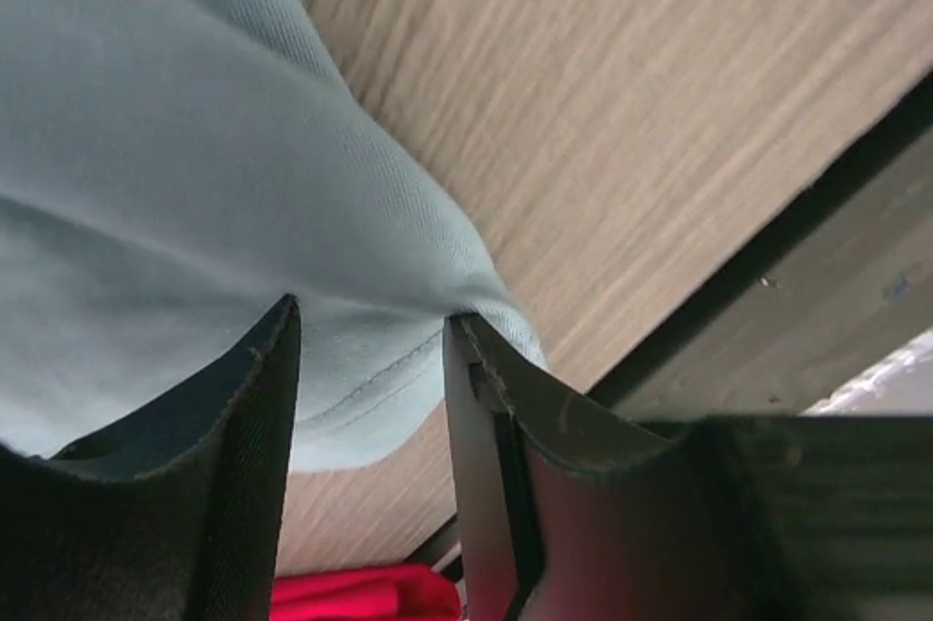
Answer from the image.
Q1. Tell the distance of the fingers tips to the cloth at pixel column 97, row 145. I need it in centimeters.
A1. about 6.4cm

